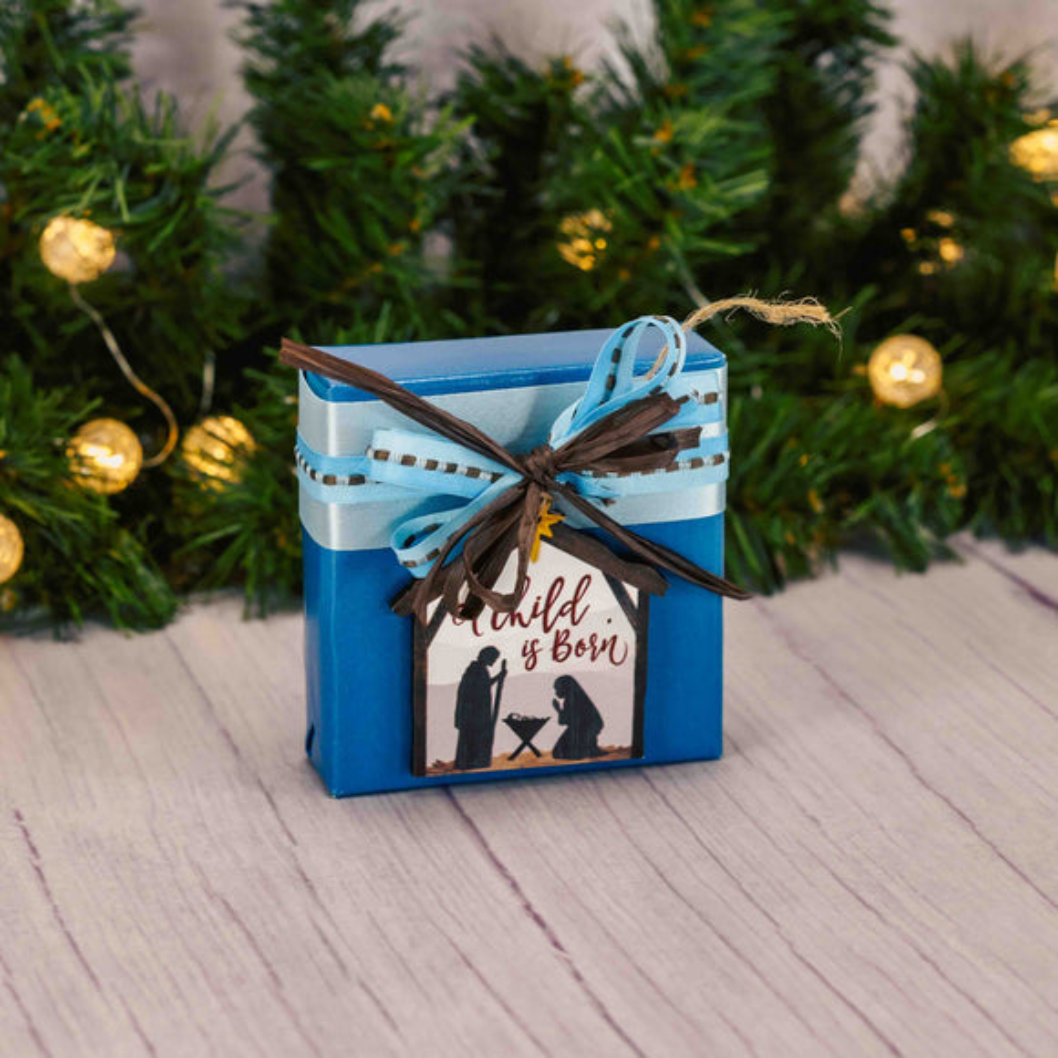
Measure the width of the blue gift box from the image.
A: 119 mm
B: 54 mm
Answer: A: 119 mm
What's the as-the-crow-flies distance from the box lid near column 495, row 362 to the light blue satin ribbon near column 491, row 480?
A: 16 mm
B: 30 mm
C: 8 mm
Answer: B: 30 mm
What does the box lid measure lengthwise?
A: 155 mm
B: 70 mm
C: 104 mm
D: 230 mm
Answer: C: 104 mm
